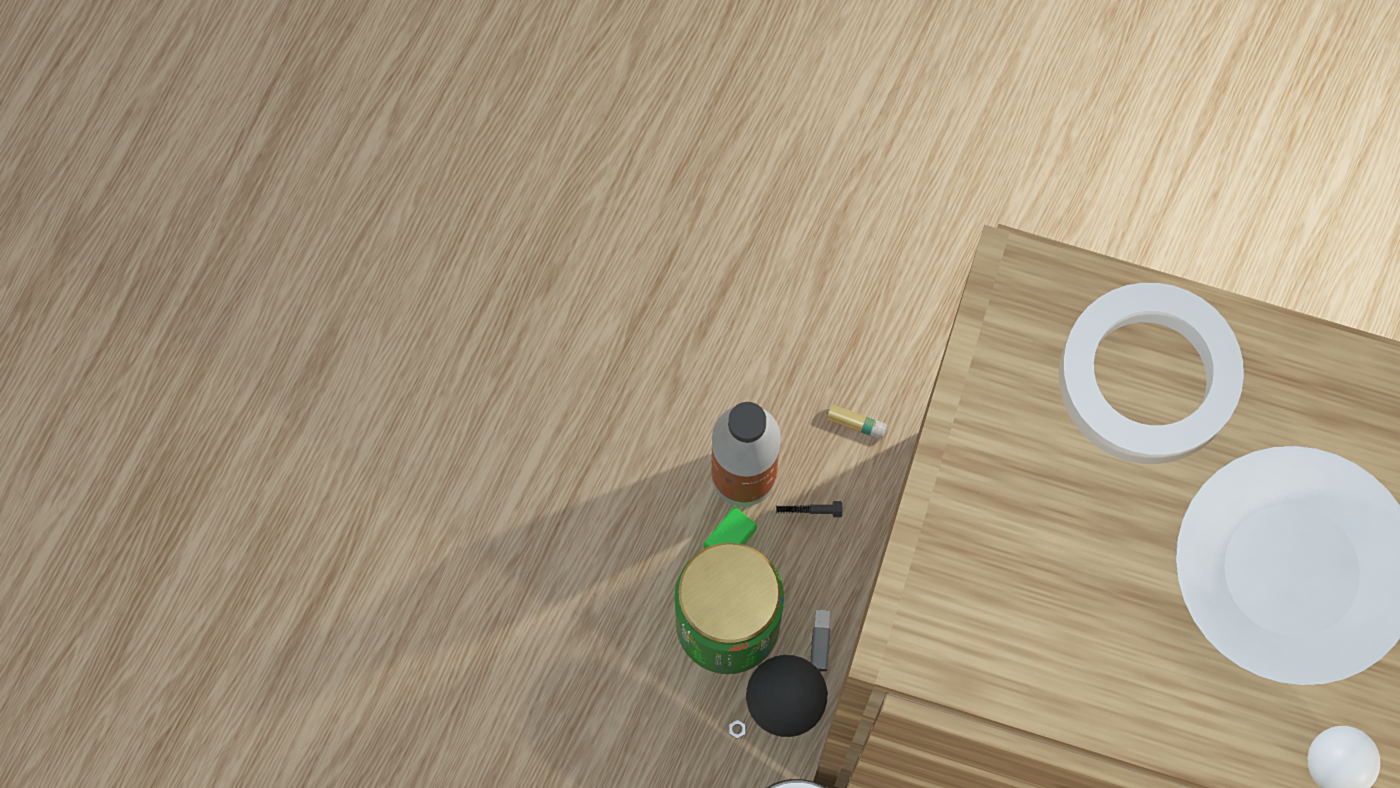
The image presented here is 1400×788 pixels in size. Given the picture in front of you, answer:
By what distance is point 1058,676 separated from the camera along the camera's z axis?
1572 mm

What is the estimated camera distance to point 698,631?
1.973 metres

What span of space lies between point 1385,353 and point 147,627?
104.4 cm

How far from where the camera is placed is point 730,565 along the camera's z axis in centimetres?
198.6

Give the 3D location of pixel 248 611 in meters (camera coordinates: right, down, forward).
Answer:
(-0.377, 0.182, 2.112)

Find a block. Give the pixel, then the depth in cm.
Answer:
(732, 529), 210.6 cm

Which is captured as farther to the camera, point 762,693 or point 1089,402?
point 762,693

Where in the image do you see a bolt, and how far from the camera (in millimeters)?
(813,509), 2126 millimeters

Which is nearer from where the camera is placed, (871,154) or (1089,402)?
(1089,402)

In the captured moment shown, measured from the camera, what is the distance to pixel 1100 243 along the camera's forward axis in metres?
2.201

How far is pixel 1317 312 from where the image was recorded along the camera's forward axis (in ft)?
7.165

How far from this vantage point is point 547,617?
2.111 meters

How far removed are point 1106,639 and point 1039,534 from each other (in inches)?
3.06

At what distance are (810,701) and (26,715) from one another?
0.647m

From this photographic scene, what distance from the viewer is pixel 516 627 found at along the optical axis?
6.917 ft

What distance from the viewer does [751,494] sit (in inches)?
82.58

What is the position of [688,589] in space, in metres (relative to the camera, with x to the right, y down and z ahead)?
(-0.009, 0.153, 1.981)

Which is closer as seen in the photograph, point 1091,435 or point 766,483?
point 1091,435

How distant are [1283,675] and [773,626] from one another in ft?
1.748
